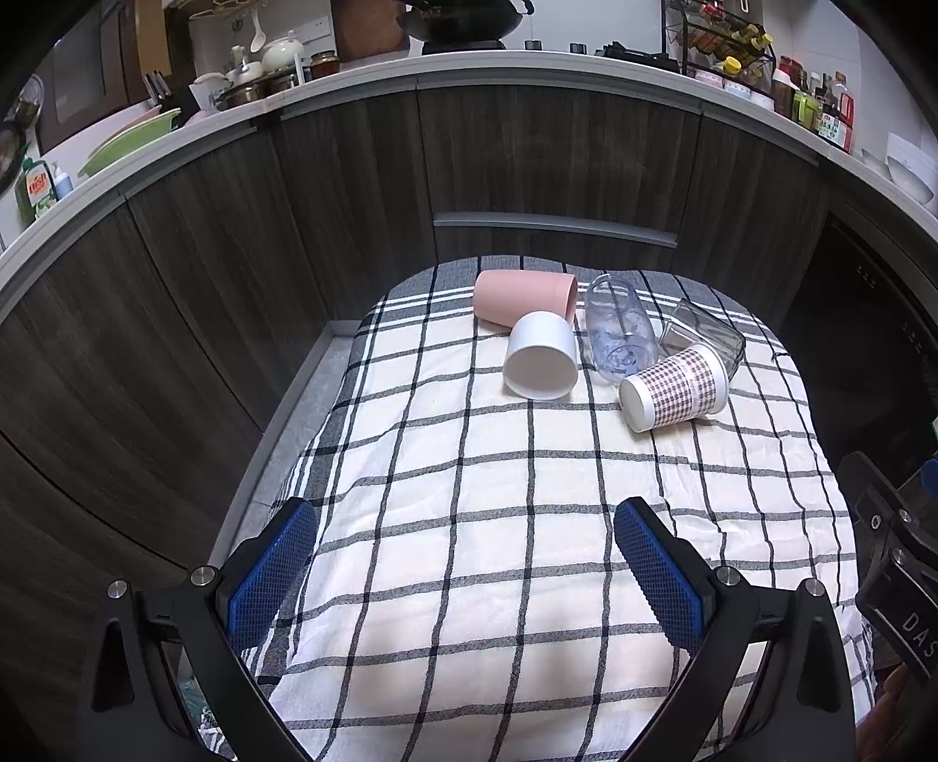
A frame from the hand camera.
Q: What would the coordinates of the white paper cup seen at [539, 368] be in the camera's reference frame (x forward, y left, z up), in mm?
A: (319, -67, 26)
